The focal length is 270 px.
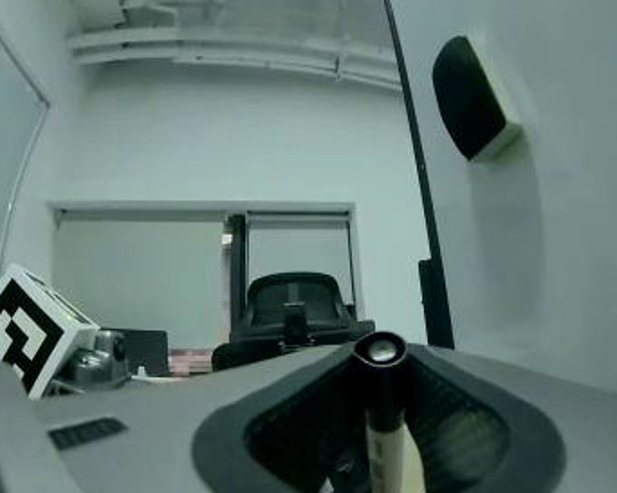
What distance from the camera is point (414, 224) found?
196.9 centimetres

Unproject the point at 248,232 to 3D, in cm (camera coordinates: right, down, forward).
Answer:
(-43.3, -9.9, 199.4)

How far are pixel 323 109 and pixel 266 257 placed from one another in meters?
1.244

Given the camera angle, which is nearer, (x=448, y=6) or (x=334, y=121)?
(x=448, y=6)

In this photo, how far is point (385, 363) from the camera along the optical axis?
98 millimetres

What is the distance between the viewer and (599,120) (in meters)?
0.085

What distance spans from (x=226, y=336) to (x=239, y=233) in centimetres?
70.2

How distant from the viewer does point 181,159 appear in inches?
74.84

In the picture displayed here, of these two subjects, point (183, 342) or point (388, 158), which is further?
point (388, 158)

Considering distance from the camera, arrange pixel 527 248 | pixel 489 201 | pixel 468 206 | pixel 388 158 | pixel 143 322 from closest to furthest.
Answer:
pixel 527 248 → pixel 489 201 → pixel 468 206 → pixel 143 322 → pixel 388 158

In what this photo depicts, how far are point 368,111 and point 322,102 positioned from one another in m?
0.407

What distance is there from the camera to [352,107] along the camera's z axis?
208.2 cm

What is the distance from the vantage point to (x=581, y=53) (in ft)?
0.276

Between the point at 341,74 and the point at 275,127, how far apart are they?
669 millimetres

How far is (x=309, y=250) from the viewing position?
2.015 meters

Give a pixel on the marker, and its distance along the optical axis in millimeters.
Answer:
[381, 454], 109 millimeters

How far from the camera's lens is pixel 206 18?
176.0 centimetres

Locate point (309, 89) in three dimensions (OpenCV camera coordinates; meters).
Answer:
(-0.042, -1.287, 2.064)
